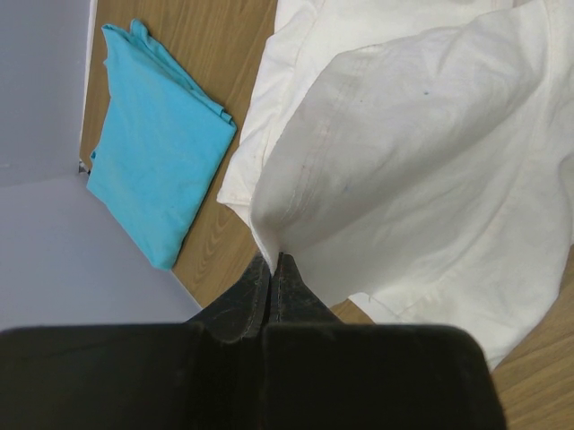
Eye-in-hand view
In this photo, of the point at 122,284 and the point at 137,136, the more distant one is the point at 122,284.
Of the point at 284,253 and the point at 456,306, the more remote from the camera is the point at 456,306.
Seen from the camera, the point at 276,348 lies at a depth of 3.3 cm.
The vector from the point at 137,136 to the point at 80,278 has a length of 22.9 cm.
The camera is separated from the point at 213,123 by 36.1 cm.
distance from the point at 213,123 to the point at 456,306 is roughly 27.9 cm
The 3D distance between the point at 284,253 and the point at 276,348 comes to 10.6 cm.
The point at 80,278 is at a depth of 50.6 cm.
